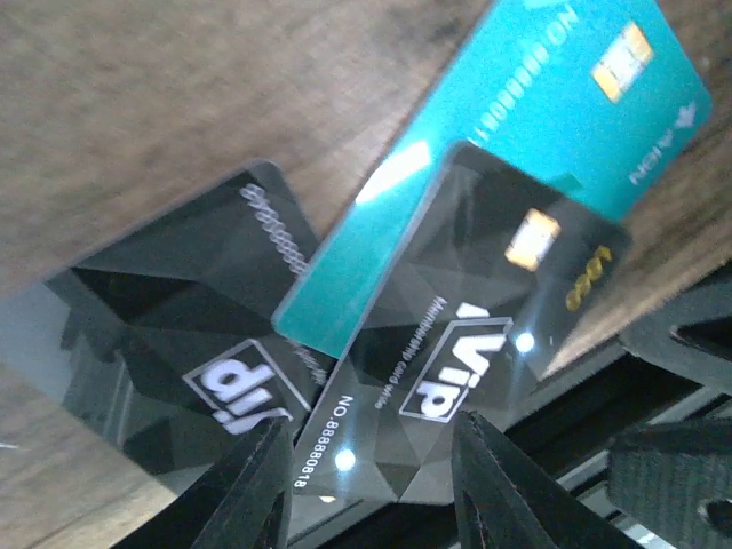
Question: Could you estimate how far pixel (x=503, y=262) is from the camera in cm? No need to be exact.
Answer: Depth: 9 cm.

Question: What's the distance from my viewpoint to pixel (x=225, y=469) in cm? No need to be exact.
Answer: Its depth is about 7 cm.

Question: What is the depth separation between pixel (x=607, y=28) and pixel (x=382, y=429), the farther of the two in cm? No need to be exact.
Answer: The gap is 3 cm.

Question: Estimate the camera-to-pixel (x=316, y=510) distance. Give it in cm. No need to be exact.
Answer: That's 11 cm.

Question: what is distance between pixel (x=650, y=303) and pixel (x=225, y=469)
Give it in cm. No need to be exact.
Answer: That's roughly 11 cm.

